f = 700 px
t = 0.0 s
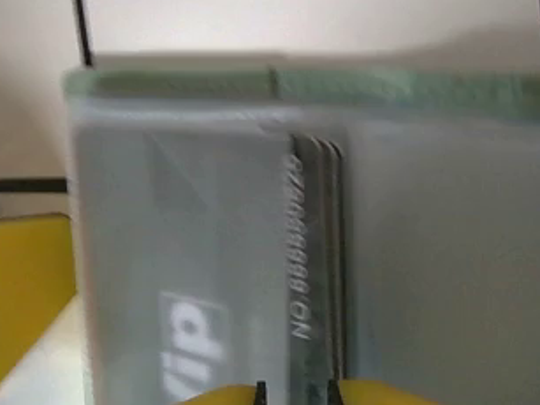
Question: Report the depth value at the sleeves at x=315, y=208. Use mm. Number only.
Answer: 103

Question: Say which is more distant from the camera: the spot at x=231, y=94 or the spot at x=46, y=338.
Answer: spot at x=46, y=338

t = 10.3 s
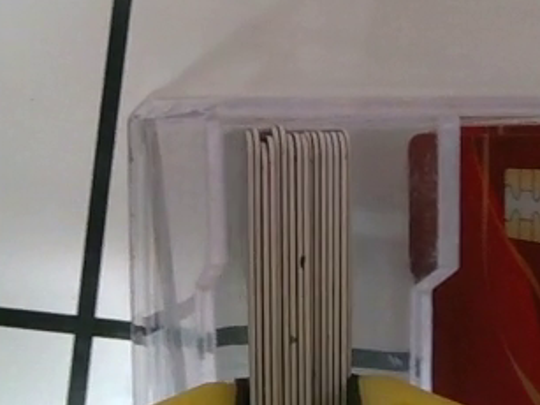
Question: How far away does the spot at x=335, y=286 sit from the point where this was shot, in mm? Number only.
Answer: 86

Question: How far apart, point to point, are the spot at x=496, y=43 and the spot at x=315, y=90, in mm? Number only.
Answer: 40

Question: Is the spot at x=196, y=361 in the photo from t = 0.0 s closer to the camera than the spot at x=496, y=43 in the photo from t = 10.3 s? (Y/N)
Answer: Y

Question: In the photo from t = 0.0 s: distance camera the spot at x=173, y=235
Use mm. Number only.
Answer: 119

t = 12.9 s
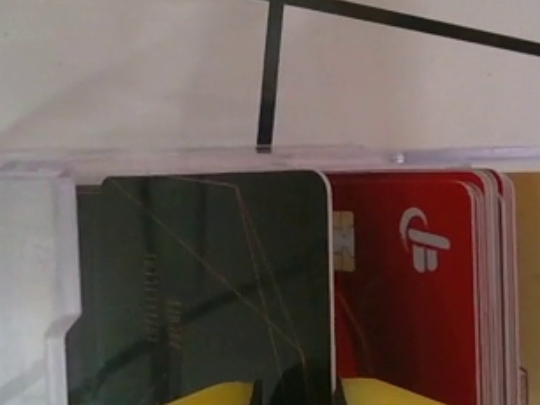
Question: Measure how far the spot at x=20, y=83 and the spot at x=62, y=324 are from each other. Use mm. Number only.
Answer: 51

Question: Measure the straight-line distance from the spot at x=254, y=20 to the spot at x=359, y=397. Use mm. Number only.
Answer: 105

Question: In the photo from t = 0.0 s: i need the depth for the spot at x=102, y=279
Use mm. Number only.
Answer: 133

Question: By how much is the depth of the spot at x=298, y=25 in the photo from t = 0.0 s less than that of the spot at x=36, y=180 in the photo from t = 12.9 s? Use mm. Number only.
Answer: 39

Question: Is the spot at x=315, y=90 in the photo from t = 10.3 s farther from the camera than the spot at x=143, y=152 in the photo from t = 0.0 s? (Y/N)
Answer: Y

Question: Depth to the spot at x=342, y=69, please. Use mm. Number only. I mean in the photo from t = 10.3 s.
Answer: 144

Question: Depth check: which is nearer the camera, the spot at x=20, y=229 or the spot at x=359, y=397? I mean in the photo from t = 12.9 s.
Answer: spot at x=359, y=397

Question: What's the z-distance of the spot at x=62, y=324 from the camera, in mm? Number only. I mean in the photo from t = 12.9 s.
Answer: 148

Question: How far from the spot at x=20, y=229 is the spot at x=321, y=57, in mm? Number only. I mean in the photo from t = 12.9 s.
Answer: 81

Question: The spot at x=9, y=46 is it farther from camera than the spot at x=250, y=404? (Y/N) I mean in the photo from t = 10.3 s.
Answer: Y

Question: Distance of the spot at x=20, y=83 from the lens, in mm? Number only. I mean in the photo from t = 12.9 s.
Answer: 145

